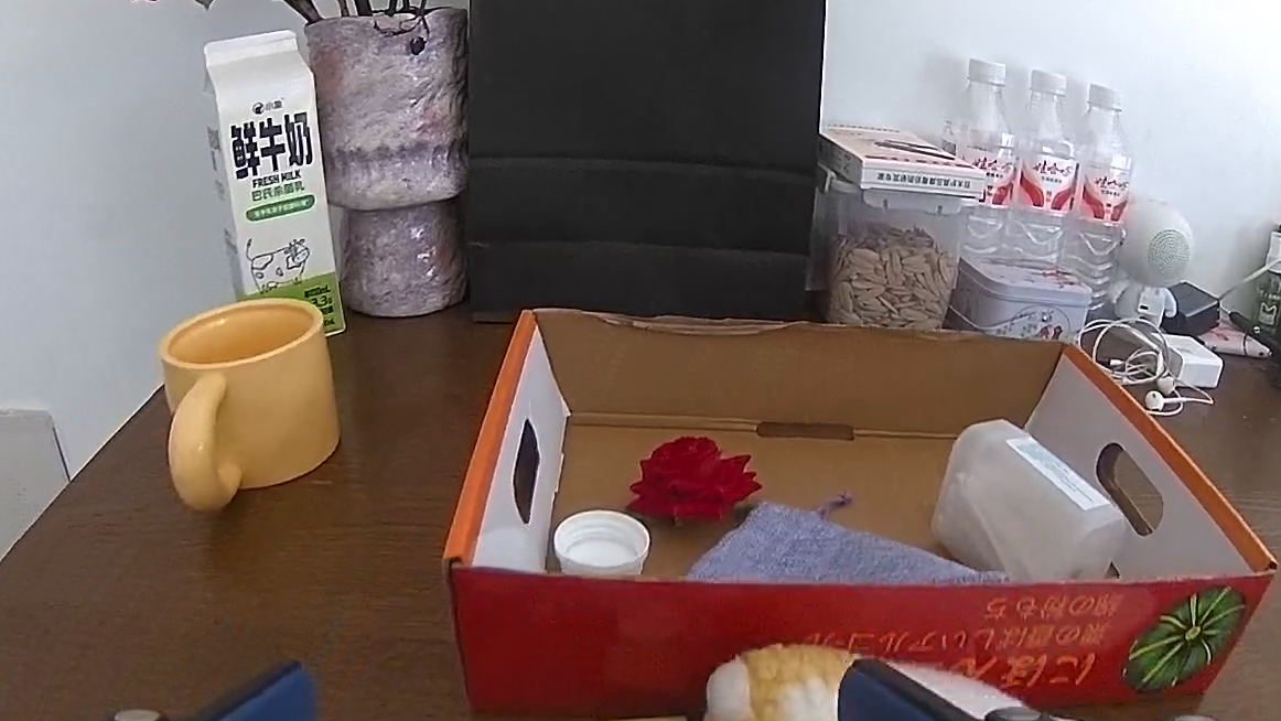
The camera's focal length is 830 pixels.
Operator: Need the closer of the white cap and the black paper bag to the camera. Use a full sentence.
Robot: Of the two, the white cap and the black paper bag, the one nearest the camera is the white cap.
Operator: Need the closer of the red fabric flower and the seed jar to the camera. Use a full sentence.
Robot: Of the two, the red fabric flower and the seed jar, the one nearest the camera is the red fabric flower.
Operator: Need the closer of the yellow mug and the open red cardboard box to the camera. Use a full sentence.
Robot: Of the two, the yellow mug and the open red cardboard box, the one nearest the camera is the open red cardboard box.
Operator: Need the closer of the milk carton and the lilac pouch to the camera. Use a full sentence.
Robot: Of the two, the milk carton and the lilac pouch, the one nearest the camera is the lilac pouch.
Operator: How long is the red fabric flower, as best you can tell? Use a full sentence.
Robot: The estimated length of the red fabric flower is 6.1 cm.
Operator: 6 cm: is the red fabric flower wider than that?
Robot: No
